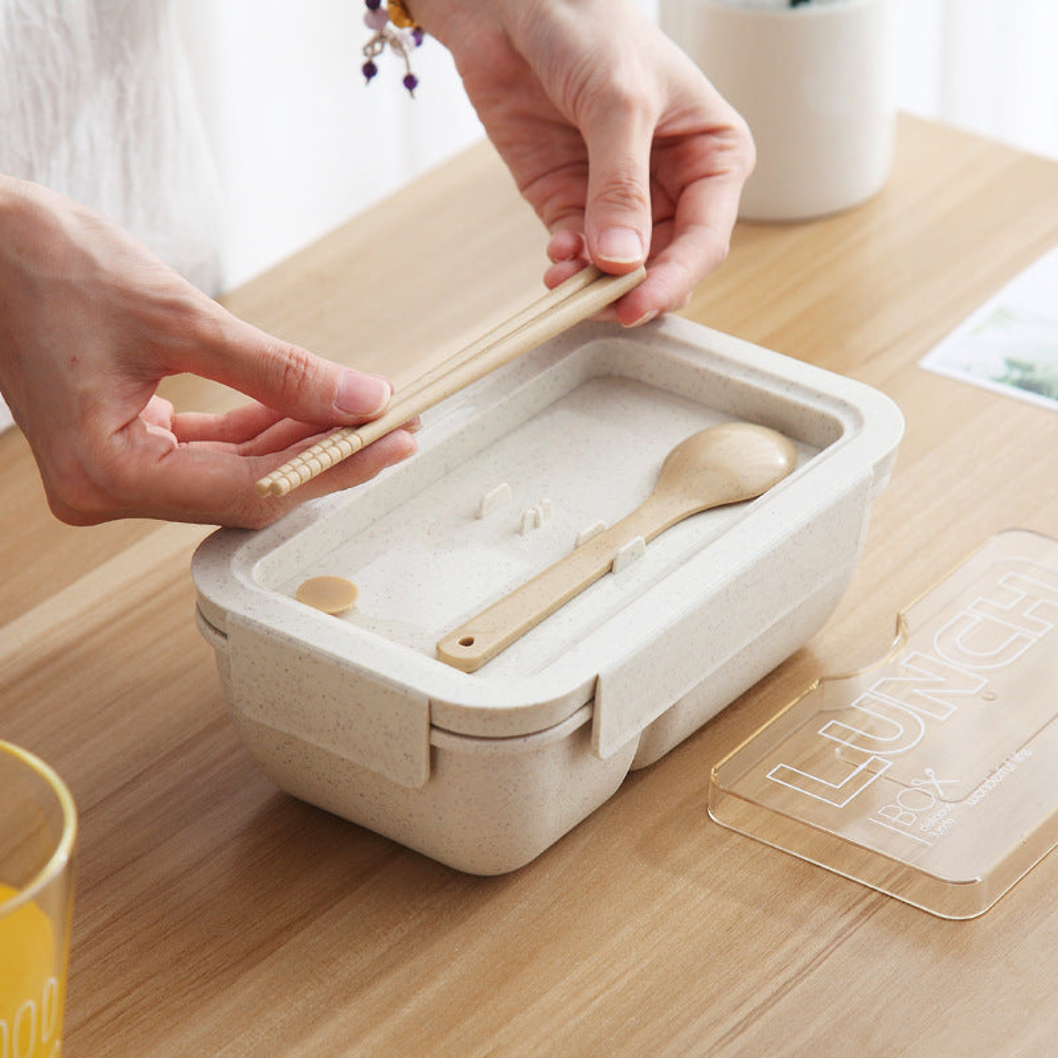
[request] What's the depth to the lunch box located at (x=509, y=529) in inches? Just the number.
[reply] 30.0
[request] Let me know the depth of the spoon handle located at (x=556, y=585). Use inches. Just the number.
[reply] 28.6
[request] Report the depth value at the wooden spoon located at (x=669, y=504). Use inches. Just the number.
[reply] 29.9
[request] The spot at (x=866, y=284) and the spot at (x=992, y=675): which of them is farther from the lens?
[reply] spot at (x=866, y=284)
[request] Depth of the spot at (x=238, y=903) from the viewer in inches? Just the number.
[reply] 28.0
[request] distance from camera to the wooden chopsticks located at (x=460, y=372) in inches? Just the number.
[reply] 29.5
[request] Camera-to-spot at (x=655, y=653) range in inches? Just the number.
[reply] 27.5
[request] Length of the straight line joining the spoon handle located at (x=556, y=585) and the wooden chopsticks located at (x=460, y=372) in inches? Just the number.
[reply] 2.7
